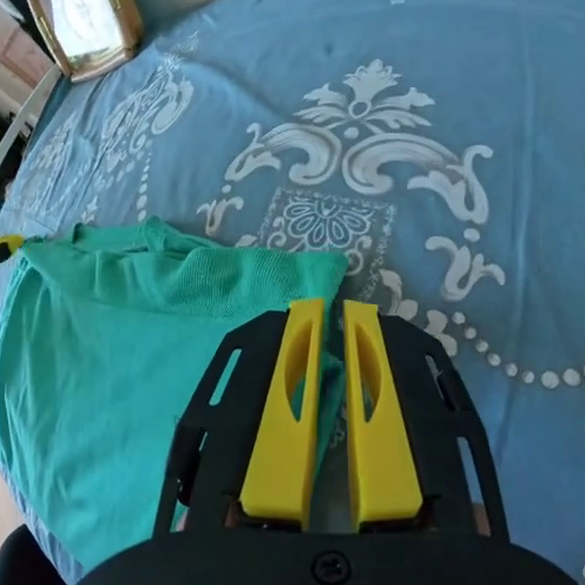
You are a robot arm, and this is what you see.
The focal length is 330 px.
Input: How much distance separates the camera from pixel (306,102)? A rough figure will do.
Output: ~319 mm
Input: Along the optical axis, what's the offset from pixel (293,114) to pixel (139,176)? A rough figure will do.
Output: ~97 mm
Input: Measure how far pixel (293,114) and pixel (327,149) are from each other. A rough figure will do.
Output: ~71 mm
